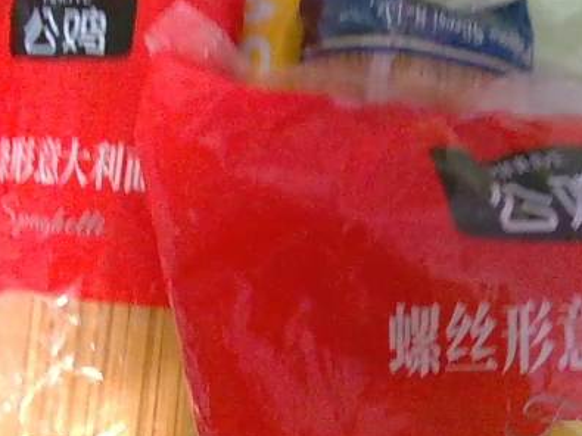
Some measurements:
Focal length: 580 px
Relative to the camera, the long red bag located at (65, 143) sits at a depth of 154 mm.
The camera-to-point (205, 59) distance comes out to 121 mm.
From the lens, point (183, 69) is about 118 mm away.
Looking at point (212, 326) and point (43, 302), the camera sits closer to point (212, 326).
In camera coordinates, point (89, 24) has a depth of 155 mm.
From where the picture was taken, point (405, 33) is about 152 mm away.
